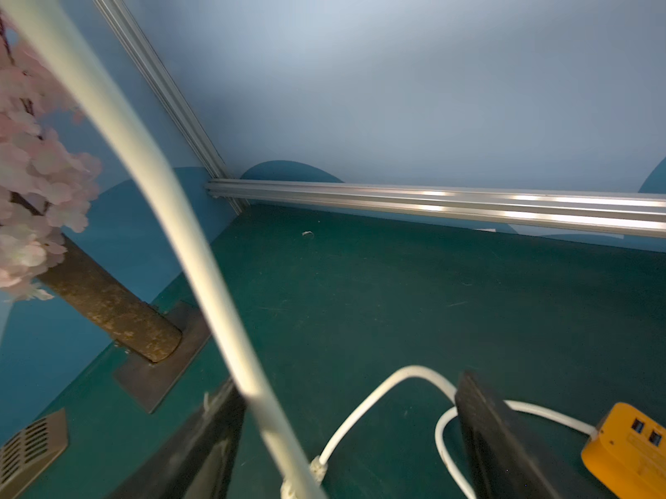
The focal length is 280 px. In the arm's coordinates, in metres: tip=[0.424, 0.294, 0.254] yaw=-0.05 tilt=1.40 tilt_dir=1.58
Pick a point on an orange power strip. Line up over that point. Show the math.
Orange power strip: at (637, 458)
Where the gripper would land: below the image
Gap right in the image ≈ 0.149 m
Gap up in the image ≈ 0.025 m
Image right, in the arm's axes = (cos(yaw), sin(yaw)) = (cos(-0.05), sin(-0.05)) = (0.999, -0.050)
Image up, in the arm's axes = (-sin(yaw), cos(yaw)) = (0.050, 0.999)
Move = gap right · image right + gap up · image up = 0.149 · (0.999, -0.050) + 0.025 · (0.050, 0.999) = (0.150, 0.018) m
New position = tip + move = (0.424, 0.294) + (0.150, 0.018) = (0.574, 0.312) m
Length of the move = √(0.150² + 0.018²) = 0.151 m
Lined up before moving (within 0.02 m)? 0.151 ≥ 0.02, so no
